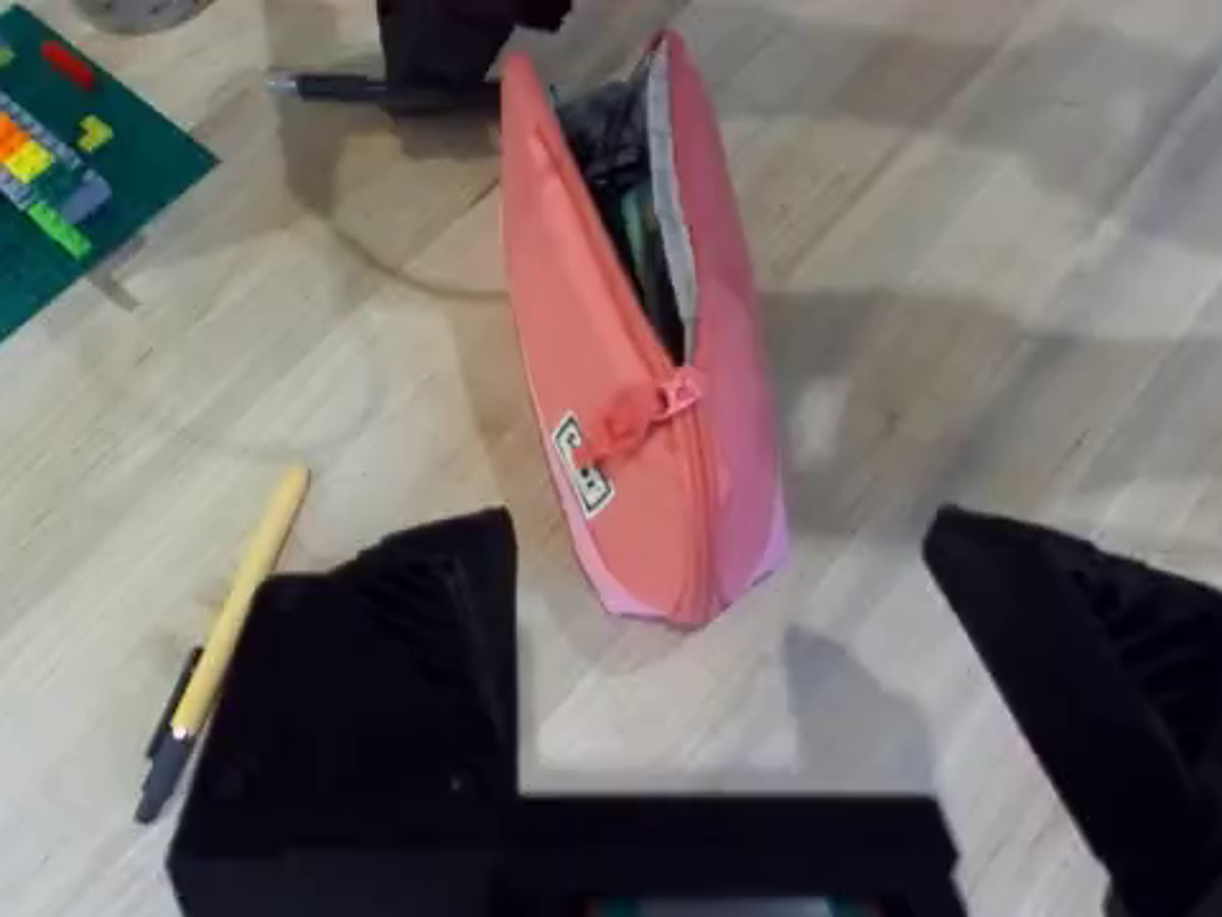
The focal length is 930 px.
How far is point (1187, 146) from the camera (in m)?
0.439
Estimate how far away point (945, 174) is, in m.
0.437
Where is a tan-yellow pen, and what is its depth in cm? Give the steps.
Position in the image: (171, 747)
Edge pixels: (140, 818), (297, 467)
Size in pixels = sqrt((297 - 140)^2 + (818 - 467)^2) = 385 px
Physical size ≈ 14.3 cm
Distance from the camera = focal length * physical size / size in pixels = 930 * 14.3 / 385 = 34.5 cm
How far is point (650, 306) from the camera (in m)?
0.334
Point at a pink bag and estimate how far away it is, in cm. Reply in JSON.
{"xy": [658, 421], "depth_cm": 29.2}
